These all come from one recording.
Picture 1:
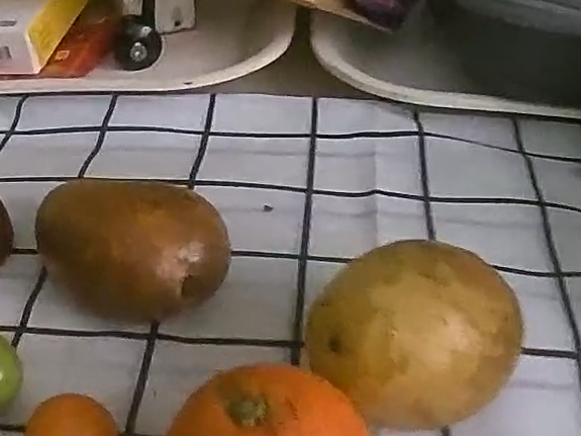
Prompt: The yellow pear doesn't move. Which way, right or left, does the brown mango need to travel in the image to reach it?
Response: right

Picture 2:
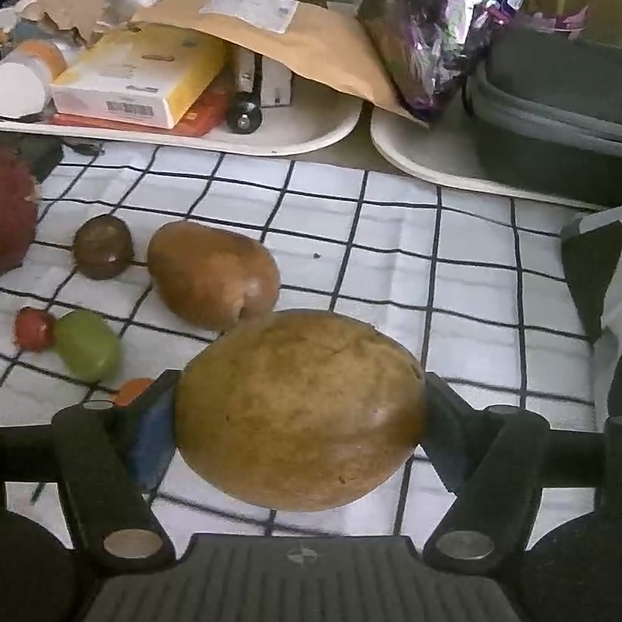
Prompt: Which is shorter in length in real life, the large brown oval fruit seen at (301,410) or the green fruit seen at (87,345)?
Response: the green fruit

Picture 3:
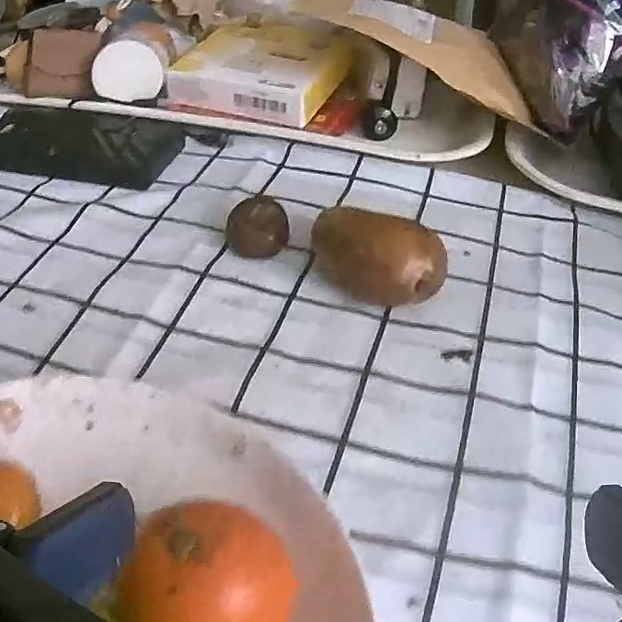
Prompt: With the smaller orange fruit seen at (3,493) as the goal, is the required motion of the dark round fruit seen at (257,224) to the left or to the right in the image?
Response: left

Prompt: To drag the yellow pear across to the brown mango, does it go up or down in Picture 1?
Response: up

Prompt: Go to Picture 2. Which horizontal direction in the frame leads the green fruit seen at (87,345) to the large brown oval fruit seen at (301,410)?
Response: right

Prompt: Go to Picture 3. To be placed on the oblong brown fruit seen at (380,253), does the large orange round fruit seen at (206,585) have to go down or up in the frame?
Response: up

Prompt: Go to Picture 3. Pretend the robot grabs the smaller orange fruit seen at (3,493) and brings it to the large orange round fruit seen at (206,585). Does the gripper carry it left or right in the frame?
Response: right

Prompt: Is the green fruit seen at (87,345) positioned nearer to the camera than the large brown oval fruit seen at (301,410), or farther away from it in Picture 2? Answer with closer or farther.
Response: farther

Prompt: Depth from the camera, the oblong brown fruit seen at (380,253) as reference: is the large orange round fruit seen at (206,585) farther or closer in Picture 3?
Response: closer

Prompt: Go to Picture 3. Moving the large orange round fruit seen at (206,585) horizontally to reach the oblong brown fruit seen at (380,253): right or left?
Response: right

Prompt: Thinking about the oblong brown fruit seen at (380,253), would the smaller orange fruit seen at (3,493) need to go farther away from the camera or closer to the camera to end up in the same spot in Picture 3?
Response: farther

